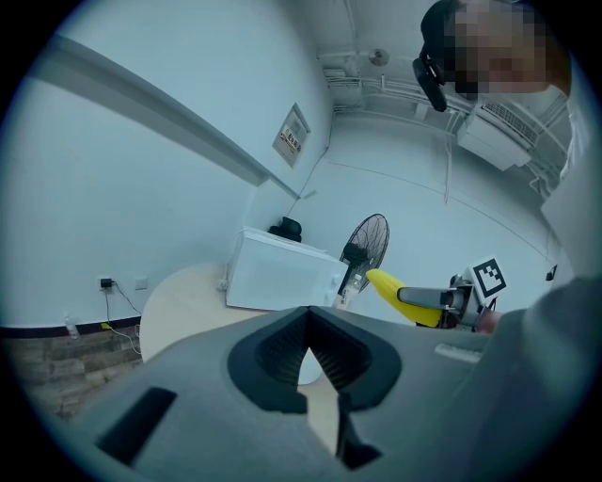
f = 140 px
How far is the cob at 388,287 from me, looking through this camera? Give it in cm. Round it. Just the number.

23

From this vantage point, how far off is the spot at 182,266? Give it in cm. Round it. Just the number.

90

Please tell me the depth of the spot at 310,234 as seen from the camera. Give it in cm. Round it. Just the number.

184

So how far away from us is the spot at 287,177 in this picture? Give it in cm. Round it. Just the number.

147

